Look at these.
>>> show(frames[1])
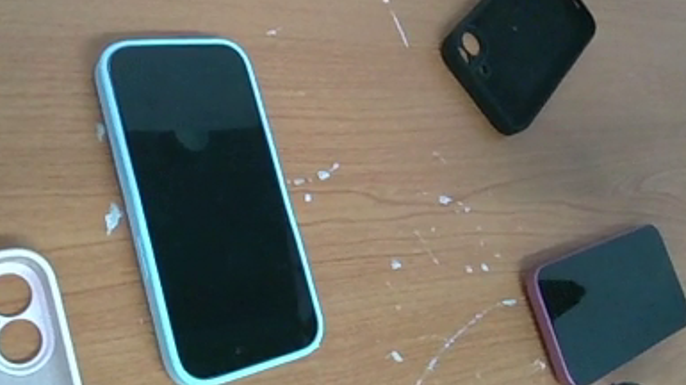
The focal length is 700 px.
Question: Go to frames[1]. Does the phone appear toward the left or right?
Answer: Left.

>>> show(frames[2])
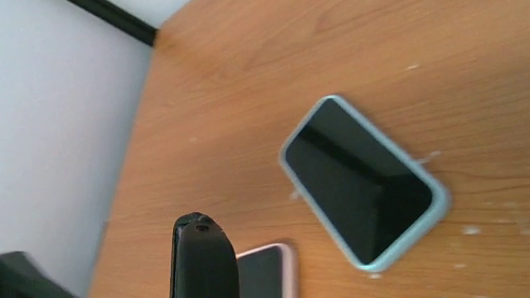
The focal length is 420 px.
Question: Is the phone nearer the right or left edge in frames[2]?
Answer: Right.

